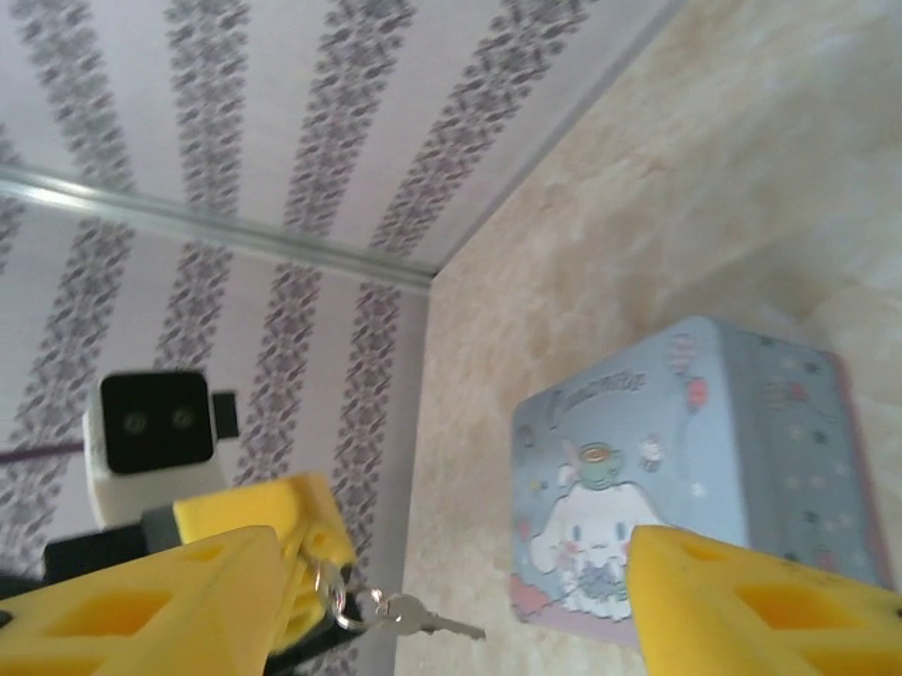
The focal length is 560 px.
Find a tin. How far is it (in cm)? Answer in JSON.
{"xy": [691, 479], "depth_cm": 21.3}
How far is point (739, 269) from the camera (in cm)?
30.6
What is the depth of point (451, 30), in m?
0.483
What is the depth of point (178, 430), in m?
0.228
